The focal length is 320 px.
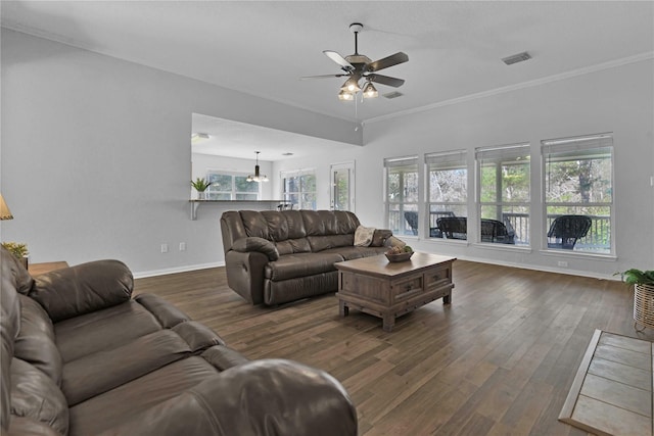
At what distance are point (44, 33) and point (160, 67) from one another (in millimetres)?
1255

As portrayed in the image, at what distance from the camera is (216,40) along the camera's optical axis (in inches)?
151

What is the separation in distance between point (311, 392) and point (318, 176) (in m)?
8.41

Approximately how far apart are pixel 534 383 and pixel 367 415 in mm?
1078

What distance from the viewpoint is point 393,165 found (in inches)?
282

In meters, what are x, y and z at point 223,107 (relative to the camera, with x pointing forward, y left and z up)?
(5.25, 1.69, 1.80)

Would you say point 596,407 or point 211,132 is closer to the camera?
point 596,407

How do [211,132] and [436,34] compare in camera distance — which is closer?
[436,34]

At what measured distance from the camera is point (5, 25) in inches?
138

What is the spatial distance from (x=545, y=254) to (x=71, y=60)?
7104 mm

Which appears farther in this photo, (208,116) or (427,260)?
(208,116)

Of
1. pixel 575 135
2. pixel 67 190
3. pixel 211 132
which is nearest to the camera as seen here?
pixel 67 190

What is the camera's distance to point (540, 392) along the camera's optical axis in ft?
6.02

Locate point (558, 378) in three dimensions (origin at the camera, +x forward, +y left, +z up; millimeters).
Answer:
(1979, -1424, -987)

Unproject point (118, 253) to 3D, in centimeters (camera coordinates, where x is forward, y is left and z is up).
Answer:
(433, 282, -48)

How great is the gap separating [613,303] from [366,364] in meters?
3.02

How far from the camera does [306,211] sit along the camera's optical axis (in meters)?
4.56

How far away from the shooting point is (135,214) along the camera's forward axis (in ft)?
14.7

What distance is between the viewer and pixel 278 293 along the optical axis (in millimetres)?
3266

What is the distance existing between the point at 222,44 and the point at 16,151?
103 inches

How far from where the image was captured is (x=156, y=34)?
12.2 ft

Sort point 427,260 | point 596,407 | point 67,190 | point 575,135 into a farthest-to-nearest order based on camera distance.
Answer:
1. point 575,135
2. point 67,190
3. point 427,260
4. point 596,407

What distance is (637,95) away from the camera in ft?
14.0
